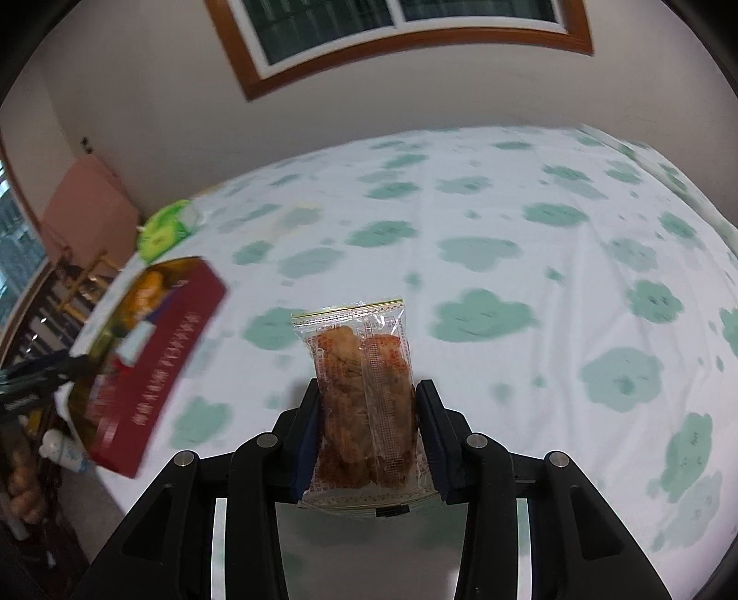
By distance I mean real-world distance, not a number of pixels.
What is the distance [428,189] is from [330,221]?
0.411 feet

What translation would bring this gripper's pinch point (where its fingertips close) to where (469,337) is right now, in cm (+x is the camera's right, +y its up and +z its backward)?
(6.4, 1.9, -4.9)

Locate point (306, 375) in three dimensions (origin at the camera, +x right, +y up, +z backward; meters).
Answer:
(-0.045, -0.045, -0.191)

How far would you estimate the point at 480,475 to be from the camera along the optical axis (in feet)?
0.207

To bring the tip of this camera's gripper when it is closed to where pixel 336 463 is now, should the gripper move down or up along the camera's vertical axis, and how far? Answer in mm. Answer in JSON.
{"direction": "down", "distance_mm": 22}

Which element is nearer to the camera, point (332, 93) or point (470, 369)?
point (470, 369)

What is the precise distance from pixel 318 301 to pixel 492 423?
0.166 metres

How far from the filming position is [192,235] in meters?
0.459

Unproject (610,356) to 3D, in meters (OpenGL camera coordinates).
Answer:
(0.158, -0.029, -0.136)

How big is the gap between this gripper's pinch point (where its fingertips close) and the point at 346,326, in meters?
0.032

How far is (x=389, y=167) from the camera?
0.392 metres

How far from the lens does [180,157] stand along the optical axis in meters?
1.292

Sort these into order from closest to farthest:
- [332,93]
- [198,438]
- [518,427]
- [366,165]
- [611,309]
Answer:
[518,427], [611,309], [198,438], [366,165], [332,93]

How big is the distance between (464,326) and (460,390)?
0.154 ft

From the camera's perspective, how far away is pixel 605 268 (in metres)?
0.178

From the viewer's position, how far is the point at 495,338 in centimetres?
17.2

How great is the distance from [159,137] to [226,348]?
191.2 centimetres

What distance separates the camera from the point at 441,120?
0.961 metres

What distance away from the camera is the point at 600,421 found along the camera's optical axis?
11.4 cm

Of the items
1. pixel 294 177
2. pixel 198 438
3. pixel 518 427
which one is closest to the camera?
pixel 518 427

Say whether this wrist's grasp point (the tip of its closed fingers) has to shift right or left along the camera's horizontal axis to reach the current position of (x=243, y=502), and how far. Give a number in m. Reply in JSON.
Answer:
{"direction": "left", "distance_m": 0.032}

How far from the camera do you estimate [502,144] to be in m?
0.381

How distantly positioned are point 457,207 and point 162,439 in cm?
36.8

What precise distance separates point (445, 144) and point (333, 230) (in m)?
0.282

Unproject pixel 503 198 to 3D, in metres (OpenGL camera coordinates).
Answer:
(0.147, 0.125, -0.273)

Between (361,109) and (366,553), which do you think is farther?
(361,109)

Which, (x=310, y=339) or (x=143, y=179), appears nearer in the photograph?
(x=310, y=339)
